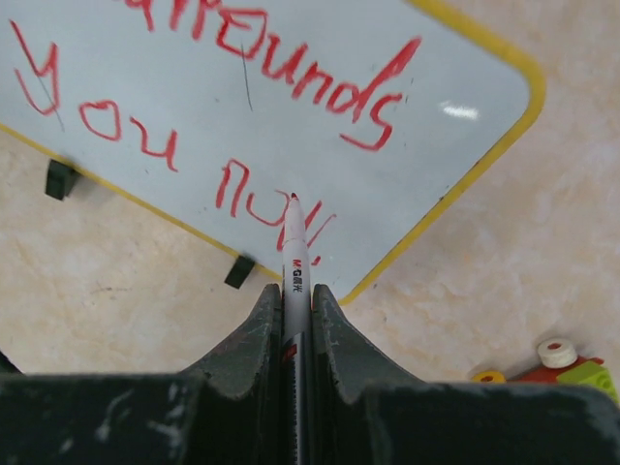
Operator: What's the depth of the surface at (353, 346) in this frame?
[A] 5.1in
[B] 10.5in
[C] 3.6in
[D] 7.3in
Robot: C
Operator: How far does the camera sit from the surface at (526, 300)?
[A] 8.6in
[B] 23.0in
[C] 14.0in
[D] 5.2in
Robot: C
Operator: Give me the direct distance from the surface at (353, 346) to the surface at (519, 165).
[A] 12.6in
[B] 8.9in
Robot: A
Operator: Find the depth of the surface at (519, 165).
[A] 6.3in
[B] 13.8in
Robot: B
